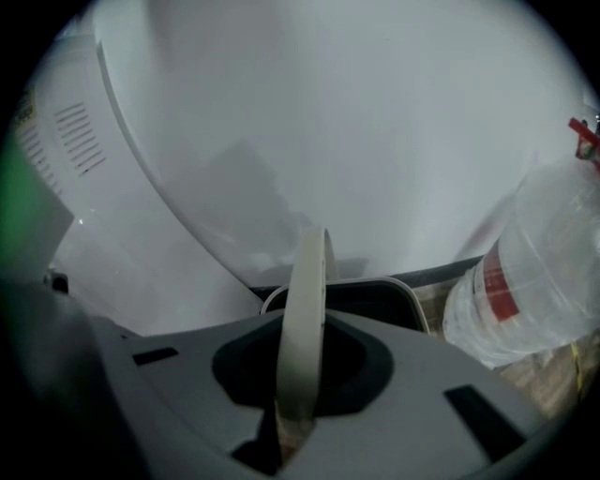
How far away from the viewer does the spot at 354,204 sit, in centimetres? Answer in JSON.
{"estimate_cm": 19.5}
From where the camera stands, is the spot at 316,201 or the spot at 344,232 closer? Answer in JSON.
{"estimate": "spot at 316,201"}
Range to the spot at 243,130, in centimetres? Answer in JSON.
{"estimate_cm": 13.0}
